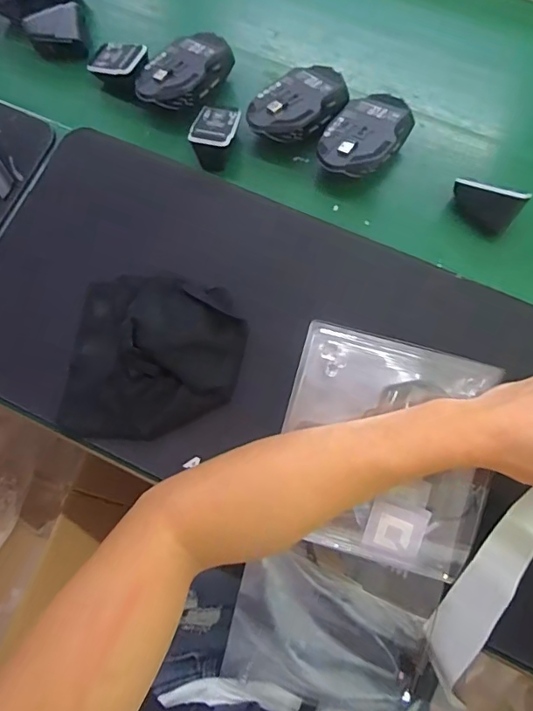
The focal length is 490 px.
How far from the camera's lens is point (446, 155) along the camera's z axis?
542 mm

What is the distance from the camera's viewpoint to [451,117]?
0.56m

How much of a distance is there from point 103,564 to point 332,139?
438mm

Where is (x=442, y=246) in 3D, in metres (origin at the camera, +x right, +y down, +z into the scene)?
(0.184, -0.114, 0.515)

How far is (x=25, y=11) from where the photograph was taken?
0.55 m

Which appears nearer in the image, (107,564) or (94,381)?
(107,564)

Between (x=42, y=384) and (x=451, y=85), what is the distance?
55.0 cm

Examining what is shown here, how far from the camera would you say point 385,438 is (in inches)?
13.40

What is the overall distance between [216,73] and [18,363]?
14.55 inches

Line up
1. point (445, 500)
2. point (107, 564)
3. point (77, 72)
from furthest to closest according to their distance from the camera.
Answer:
point (77, 72) > point (445, 500) > point (107, 564)

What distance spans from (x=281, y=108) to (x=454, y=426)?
0.37 metres

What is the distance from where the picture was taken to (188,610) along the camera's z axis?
0.55m

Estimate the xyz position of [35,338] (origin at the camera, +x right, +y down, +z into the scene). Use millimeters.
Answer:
(-230, -17, 491)

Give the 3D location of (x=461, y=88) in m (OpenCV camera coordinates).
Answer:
(0.222, -0.303, 0.561)

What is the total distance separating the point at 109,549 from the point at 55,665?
7.5 centimetres

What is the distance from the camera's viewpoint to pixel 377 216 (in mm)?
521

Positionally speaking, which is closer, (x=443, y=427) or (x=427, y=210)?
(x=443, y=427)

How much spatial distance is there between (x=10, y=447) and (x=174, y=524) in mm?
636

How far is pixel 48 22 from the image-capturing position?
554 millimetres

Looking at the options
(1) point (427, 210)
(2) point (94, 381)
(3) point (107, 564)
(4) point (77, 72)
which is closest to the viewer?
(3) point (107, 564)

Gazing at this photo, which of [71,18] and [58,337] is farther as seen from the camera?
[71,18]

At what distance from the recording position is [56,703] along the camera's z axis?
0.26 m

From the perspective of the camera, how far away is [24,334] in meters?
0.49
